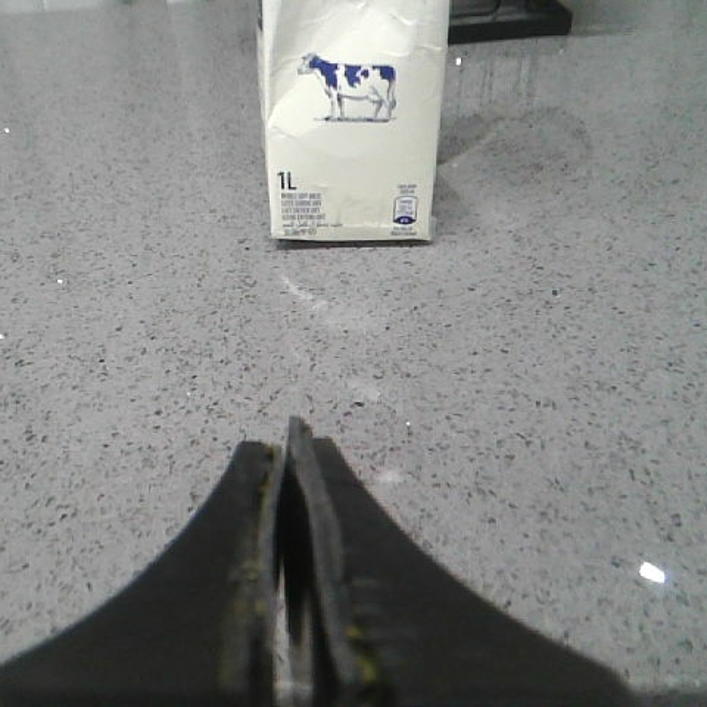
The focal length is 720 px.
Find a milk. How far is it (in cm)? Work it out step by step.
Position in the image: (351, 69)
Opposite edges: (264, 120), (438, 120)
Span in the image = 438 − 264 = 174 px
Physical span ≈ 7.0 cm
Depth = focal length × physical span / span in the image = 720 × 7.0 / 174 = 29.0 cm
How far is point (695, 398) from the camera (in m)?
0.250
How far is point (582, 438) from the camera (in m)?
0.239
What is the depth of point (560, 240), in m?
0.329
